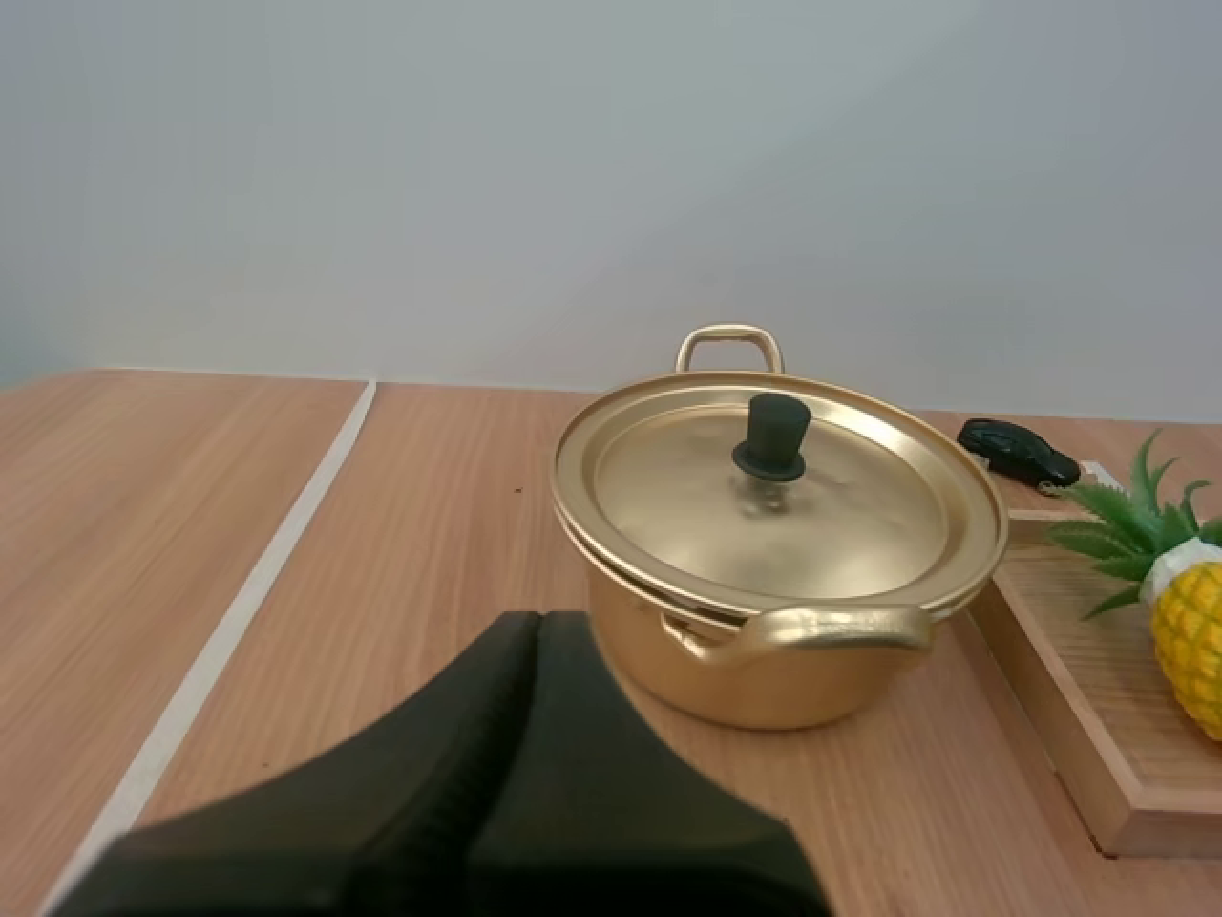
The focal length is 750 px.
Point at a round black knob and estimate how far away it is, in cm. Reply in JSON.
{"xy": [778, 419], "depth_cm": 27.0}
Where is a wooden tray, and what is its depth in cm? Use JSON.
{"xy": [1138, 768], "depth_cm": 25.9}
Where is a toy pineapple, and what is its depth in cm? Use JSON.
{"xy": [1156, 545], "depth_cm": 29.8}
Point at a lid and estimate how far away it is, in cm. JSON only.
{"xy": [749, 495], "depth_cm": 26.9}
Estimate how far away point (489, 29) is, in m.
0.387
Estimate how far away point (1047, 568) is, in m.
0.354
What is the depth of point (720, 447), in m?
0.299
